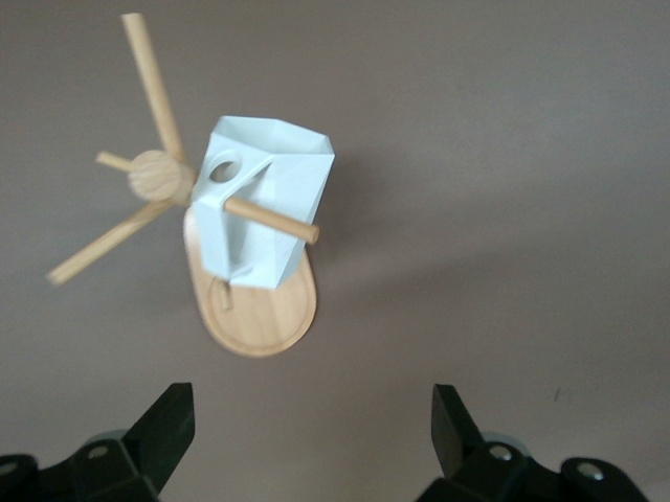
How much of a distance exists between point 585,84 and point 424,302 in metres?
0.353

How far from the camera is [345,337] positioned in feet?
1.685

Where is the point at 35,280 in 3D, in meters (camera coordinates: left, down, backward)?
(0.353, 0.029, -0.468)

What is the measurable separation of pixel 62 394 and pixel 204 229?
1.275ft

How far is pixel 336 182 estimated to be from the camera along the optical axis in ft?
1.633

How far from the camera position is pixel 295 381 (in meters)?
0.511

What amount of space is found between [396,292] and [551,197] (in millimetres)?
240

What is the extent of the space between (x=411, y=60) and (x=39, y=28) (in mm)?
426

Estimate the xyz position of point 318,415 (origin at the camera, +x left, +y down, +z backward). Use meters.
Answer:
(0.025, 0.205, -0.518)

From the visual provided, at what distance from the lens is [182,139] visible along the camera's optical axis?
475 millimetres

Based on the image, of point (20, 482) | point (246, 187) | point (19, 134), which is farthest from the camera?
point (19, 134)

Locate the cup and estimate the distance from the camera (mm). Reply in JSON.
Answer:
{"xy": [274, 198], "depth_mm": 239}

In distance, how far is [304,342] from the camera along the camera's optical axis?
50.8 cm

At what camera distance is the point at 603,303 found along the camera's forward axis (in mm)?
548

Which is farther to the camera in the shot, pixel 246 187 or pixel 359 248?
pixel 359 248

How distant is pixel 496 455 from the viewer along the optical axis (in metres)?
0.104

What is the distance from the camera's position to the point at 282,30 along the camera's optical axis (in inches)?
18.79

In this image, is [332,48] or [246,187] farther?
[332,48]
